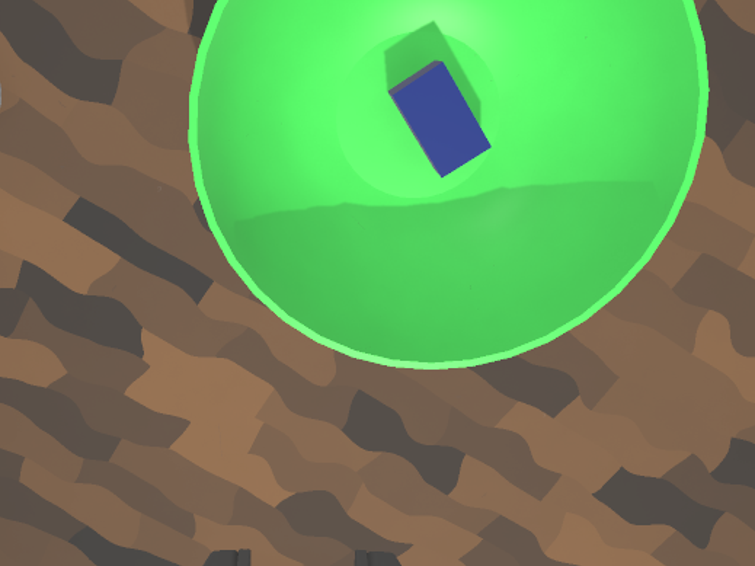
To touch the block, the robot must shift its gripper 5.5 centimetres to the right, 2.6 centimetres up and 21.8 centimetres forward.
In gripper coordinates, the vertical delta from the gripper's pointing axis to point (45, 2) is 7.1 centimetres up.
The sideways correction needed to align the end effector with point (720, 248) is 19.7 centimetres to the right.
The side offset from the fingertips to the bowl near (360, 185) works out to 2.5 centimetres to the right.
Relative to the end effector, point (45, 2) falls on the left.
